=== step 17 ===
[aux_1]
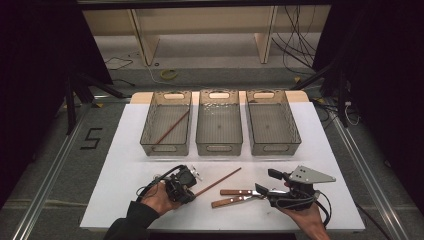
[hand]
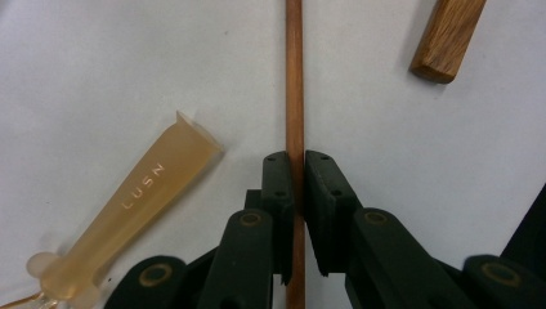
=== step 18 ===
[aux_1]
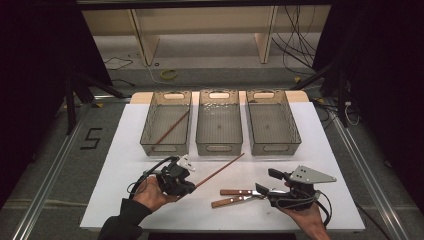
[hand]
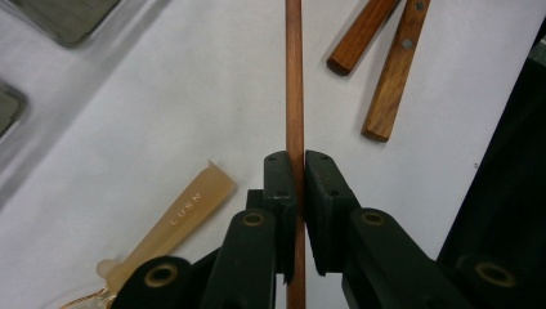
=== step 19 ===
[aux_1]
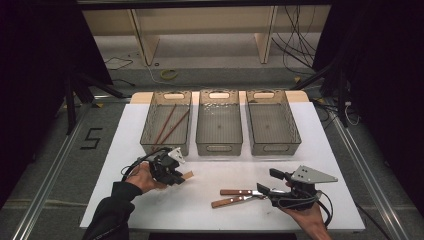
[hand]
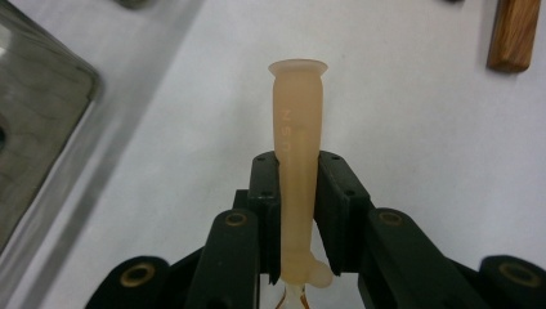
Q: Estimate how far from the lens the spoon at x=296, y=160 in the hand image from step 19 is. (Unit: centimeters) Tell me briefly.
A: 8.1 centimeters or so.
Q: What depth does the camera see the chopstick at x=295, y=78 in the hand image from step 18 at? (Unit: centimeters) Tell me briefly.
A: 8.8 centimeters or so.
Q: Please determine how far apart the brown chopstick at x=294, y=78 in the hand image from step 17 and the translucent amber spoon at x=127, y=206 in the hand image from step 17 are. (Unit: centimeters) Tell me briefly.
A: roughly 7.3 centimeters
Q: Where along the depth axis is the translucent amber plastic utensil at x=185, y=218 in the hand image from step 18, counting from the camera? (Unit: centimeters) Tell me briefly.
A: Looks like 13.8 centimeters.
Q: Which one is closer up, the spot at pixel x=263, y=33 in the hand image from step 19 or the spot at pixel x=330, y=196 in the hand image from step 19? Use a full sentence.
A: It looks like the spot at pixel x=330, y=196 in the hand image from step 19 is nearer.
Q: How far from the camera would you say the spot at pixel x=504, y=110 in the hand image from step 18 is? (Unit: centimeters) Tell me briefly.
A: About 18.4 centimeters from the camera.
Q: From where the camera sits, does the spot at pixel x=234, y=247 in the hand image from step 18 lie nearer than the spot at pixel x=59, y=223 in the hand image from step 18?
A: Yes
